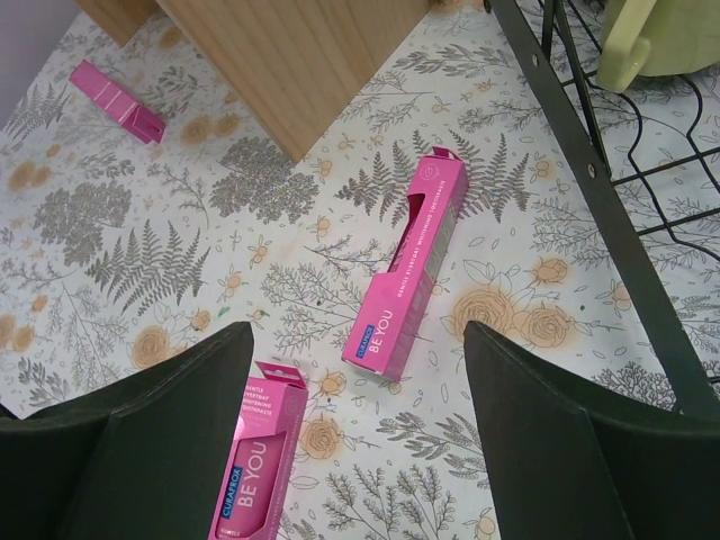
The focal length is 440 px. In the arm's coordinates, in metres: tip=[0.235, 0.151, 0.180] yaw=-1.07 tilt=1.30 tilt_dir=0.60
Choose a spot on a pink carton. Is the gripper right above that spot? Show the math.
Pink carton: at (390, 314)
Going straight down, the gripper lands at: (446, 398)
Gap right in the picture ≈ -0.025 m
Gap up in the picture ≈ 0.049 m
Picture right, in the arm's axes = (cos(yaw), sin(yaw)) = (cos(-1.07), sin(-1.07)) = (0.480, -0.877)
Picture up, in the arm's axes = (-sin(yaw), cos(yaw)) = (0.877, 0.480)
Move = gap right * picture right + gap up * picture up = -0.025 * (0.480, -0.877) + 0.049 * (0.877, 0.480) = (0.031, 0.045) m
Goal = tip + move = (0.235, 0.151) + (0.031, 0.045) = (0.266, 0.196) m
Length of the move = sqrt(0.031^2 + 0.045^2) = 0.055 m
Lined up (within 0.02 m)? 0.055 >= 0.02, so no
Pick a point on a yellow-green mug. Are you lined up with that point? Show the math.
Yellow-green mug: at (654, 38)
Going straight down, the gripper lands at: (446, 398)
Gap right in the picture ≈ 0.153 m
Gap up in the picture ≈ 0.197 m
Picture right, in the arm's axes = (cos(yaw), sin(yaw)) = (cos(-1.07), sin(-1.07)) = (0.480, -0.877)
Picture up, in the arm's axes = (-sin(yaw), cos(yaw)) = (0.877, 0.480)
Move = gap right * picture right + gap up * picture up = 0.153 * (0.480, -0.877) + 0.197 * (0.877, 0.480) = (0.246, -0.040) m
Goal = tip + move = (0.235, 0.151) + (0.246, -0.040) = (0.481, 0.111) m
Length of the move = sqrt(0.246^2 + (-0.040)^2) = 0.249 m
Lined up (within 0.02 m)? 0.249 >= 0.02, so no
